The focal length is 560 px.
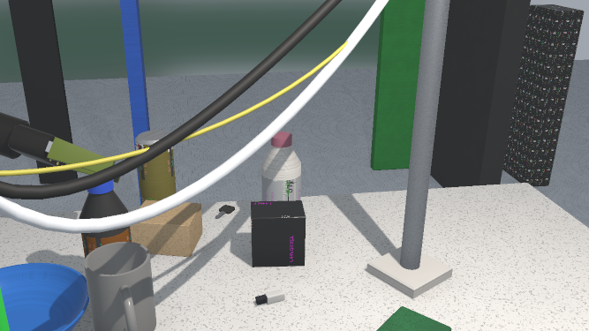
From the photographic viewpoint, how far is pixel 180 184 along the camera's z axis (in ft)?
9.452

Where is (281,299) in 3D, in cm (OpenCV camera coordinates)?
(-1.6, 15.9, 66.9)

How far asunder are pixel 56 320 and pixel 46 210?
2.172m

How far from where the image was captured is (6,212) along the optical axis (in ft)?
1.192

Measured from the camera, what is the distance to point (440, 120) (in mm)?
2878

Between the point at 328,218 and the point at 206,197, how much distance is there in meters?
1.952

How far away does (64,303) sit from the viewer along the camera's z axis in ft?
2.097

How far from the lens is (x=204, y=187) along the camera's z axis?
465 millimetres

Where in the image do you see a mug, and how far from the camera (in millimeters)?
[119, 292], 564 millimeters

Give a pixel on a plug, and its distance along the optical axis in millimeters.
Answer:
[270,297], 661 millimeters

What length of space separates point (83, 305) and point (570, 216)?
710mm

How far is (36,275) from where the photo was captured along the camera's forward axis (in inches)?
26.07

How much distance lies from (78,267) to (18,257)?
93 millimetres

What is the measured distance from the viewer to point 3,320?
384 mm

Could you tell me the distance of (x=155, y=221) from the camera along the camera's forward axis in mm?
743

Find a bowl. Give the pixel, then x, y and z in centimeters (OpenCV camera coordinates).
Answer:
[27,309], at (-30.9, 16.7, 63.7)

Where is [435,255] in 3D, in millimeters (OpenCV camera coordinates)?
(189, 121, 773)
